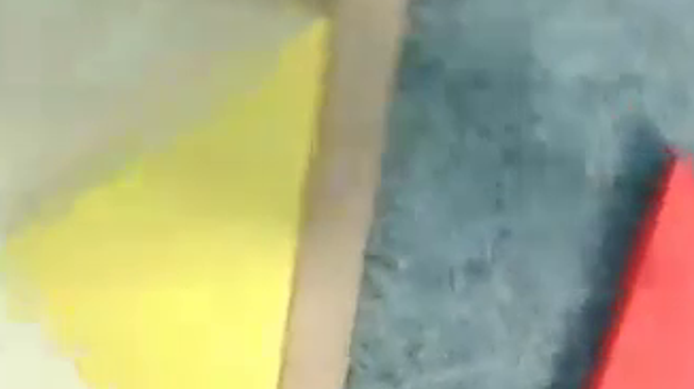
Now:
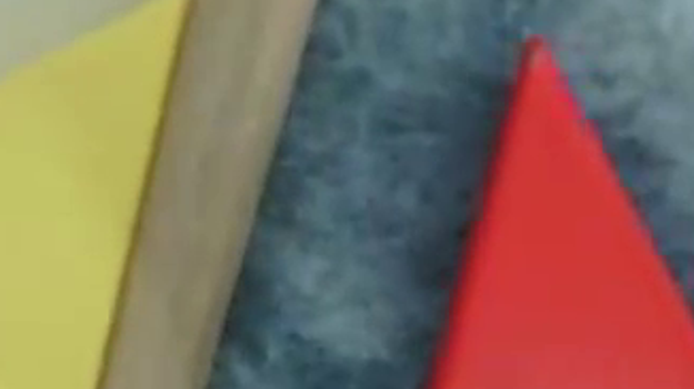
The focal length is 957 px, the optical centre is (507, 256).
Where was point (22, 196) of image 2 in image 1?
[240, 168]
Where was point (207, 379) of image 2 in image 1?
[360, 297]
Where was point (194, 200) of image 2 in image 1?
[344, 155]
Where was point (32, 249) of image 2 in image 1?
[248, 203]
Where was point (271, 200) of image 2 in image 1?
[390, 161]
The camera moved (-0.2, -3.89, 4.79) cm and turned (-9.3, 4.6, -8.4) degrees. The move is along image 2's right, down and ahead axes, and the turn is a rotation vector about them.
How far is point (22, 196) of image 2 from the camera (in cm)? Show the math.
Match in image 1: (240, 168)
Lens distortion: small
With the camera's turn undone = (240, 168) rotated by (9.3, -4.6, 8.4) degrees = (174, -43)
Shift in y = -43 - 196 = -239 px
Pixels from centre = -43 - 256 = -299 px
Depth = (focal length · move down - pixels from centre · move ahead) / shift = (957 · (-3.89) - (-299) · 4.79) / (-239) = (-3722.73 - (-1432.21)) / (-239) = -2290.52 / (-239) = 9.6 cm
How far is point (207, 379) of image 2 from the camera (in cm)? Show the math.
Match in image 1: (360, 297)
Lens distortion: small
With the camera's turn undone = (360, 297) rotated by (9.3, -4.6, 8.4) degrees = (286, 113)
Shift in y = 113 - 379 = -266 px
Pixels from centre = 113 - 256 = -143 px
Depth = (focal length · move down - pixels from centre · move ahead) / shift = (957 · (-3.89) - (-143) · 4.79) / (-266) = (-3722.73 - (-684.97)) / (-266) = -3037.76 / (-266) = 11.4 cm
